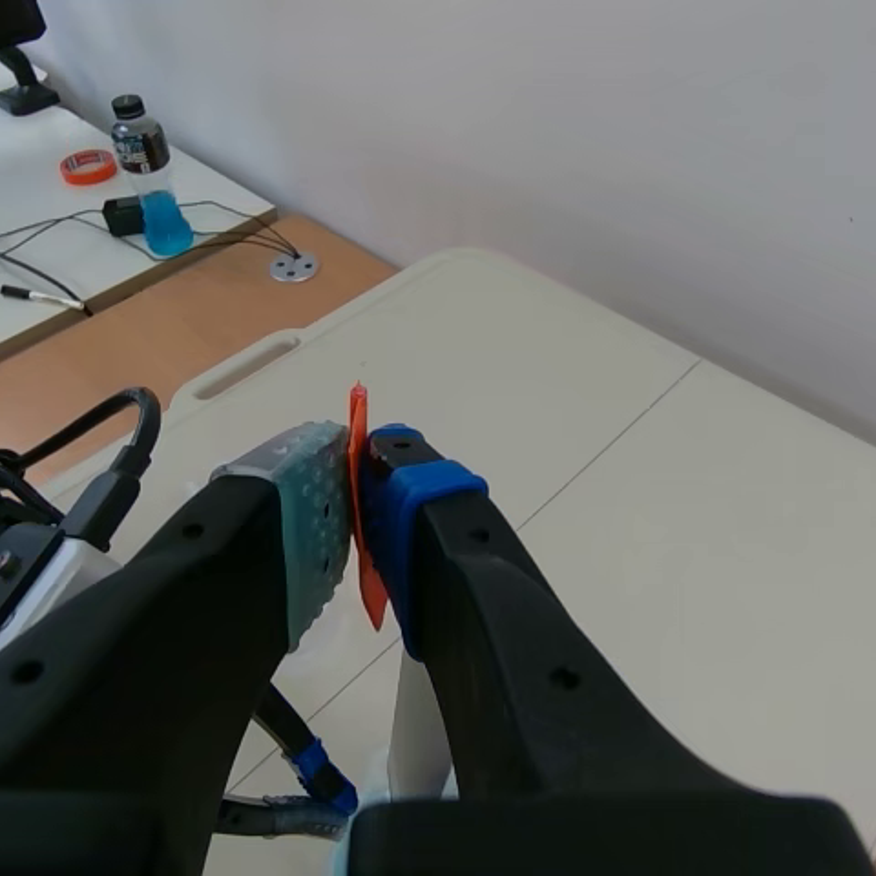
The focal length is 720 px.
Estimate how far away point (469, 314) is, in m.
0.637
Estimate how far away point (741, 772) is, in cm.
37.8
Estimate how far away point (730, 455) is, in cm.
52.3
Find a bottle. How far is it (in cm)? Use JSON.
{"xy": [143, 146], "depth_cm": 95.0}
